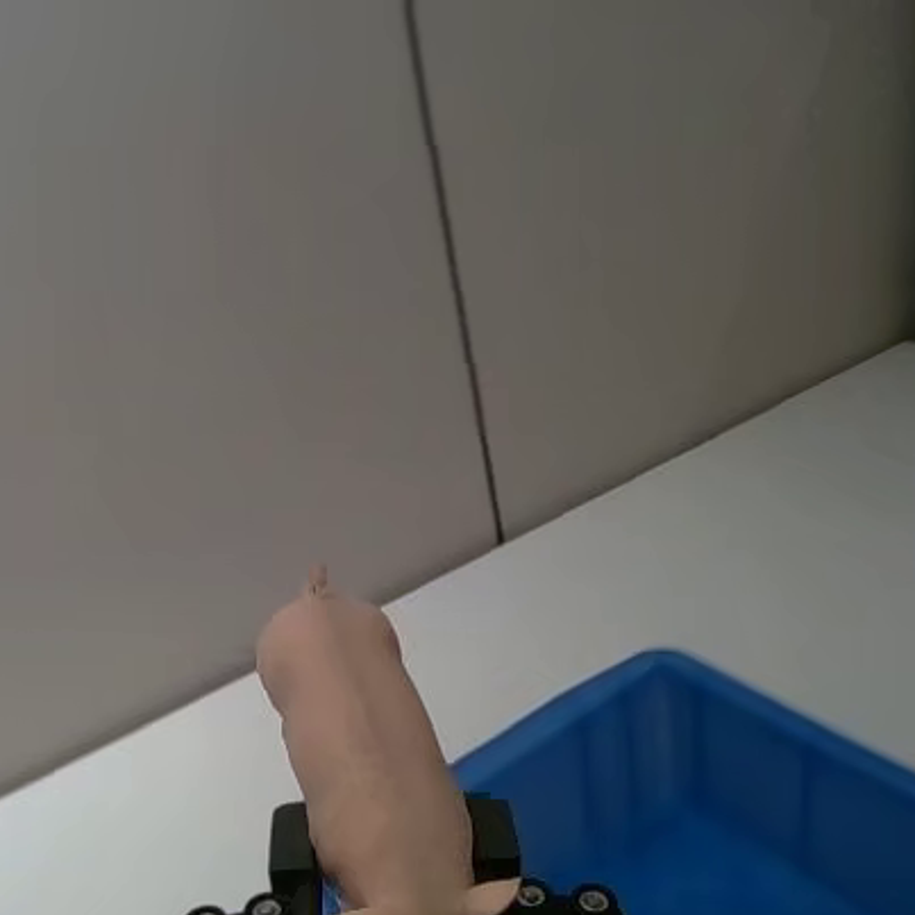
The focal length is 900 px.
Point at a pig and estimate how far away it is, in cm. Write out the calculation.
Position in the image: (382, 795)
Edges: (310, 827), (444, 761)
Size in the image = √((444 − 310)² + (827 − 761)²) = 149 px
Real size ≈ 2.7 cm
Distance from the camera = focal length × real size / size in the image = 900 × 2.7 / 149 = 16.3 cm
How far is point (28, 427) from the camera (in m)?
0.425
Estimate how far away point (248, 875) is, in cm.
37.9
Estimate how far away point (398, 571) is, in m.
0.557
